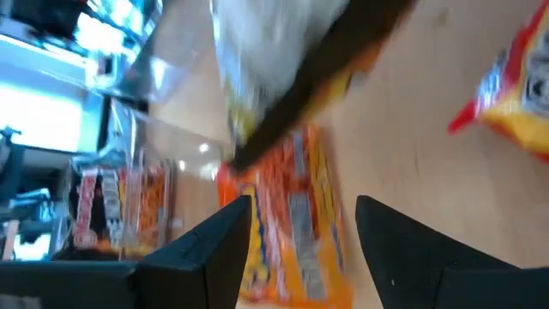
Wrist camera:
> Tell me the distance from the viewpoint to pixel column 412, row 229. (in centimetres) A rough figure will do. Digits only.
8
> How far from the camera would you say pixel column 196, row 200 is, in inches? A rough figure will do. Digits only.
14
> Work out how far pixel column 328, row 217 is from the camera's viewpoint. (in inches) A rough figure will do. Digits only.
8
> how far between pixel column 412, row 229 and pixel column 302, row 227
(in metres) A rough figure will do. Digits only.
0.12
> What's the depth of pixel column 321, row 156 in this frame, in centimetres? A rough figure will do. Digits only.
21
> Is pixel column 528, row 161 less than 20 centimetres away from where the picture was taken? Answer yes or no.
Yes
